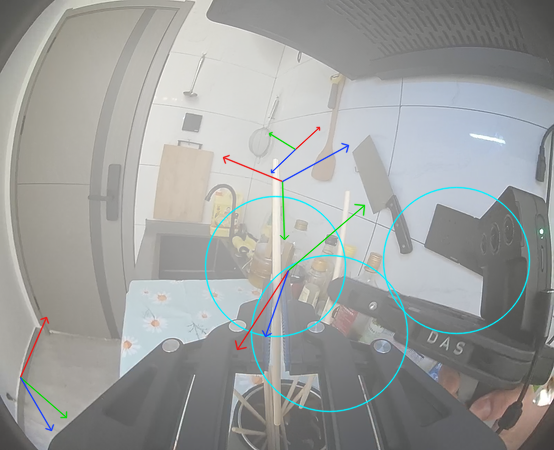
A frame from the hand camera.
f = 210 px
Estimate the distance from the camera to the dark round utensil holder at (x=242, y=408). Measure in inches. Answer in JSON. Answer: {"result_in": 6.0}
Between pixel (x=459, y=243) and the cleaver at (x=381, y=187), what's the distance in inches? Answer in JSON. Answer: {"result_in": 8.5}
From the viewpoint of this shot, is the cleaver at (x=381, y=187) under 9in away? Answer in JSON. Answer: {"result": false}
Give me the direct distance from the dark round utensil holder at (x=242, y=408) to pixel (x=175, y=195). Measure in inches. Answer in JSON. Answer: {"result_in": 38.4}
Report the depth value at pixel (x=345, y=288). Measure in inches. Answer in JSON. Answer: {"result_in": 5.6}
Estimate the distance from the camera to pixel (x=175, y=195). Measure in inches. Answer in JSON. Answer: {"result_in": 37.0}
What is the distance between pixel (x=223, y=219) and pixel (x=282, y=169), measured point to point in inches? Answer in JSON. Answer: {"result_in": 15.8}
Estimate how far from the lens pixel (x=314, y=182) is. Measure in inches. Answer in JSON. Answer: {"result_in": 26.0}
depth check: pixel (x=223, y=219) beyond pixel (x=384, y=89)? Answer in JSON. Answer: {"result": true}
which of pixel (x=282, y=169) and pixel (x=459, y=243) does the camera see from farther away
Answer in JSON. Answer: {"result": "pixel (x=282, y=169)"}
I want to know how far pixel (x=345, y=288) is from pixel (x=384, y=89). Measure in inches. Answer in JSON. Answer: {"result_in": 21.4}
